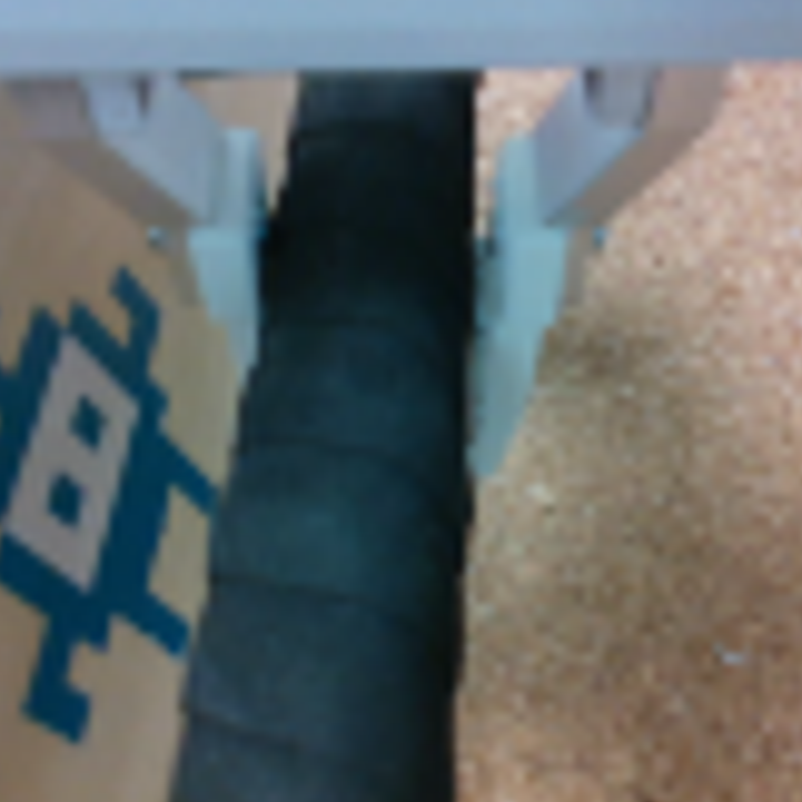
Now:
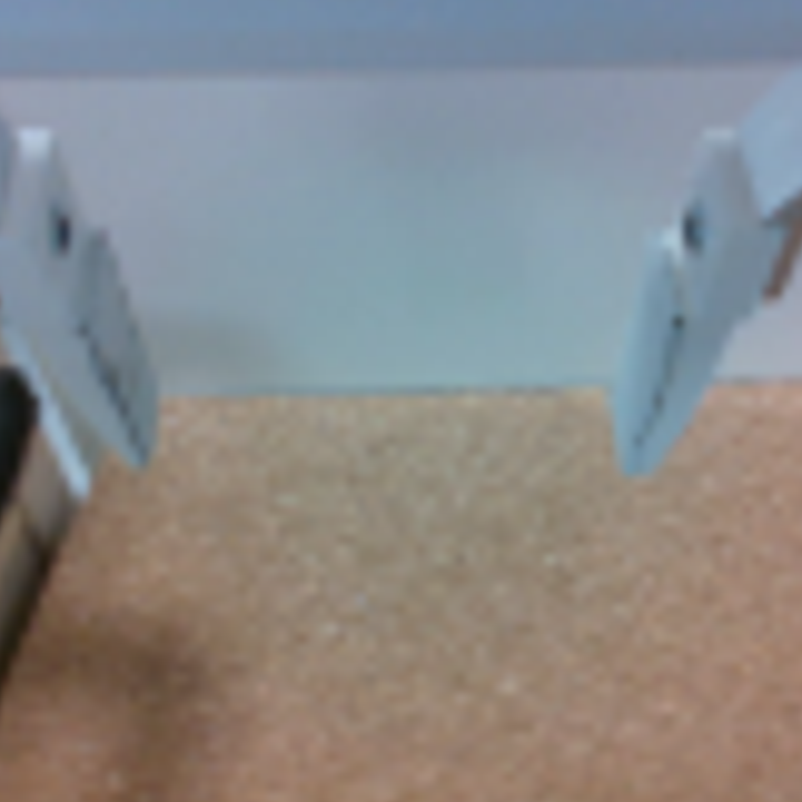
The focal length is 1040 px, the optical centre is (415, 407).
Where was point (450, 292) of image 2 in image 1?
out of view
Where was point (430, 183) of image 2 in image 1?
out of view
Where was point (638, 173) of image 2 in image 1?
out of view
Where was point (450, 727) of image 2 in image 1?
out of view
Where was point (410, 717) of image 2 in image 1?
out of view
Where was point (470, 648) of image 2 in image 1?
out of view
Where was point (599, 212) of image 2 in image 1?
out of view
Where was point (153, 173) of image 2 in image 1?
out of view
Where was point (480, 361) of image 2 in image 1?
out of view
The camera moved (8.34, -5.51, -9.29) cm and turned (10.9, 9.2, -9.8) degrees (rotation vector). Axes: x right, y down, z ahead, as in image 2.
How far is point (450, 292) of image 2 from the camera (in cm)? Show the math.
Match in image 1: out of view, so can't triangulate
Depth ≈ 47.4 cm
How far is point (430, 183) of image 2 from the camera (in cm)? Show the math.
Match in image 1: out of view, so can't triangulate
Depth ≈ 45.3 cm
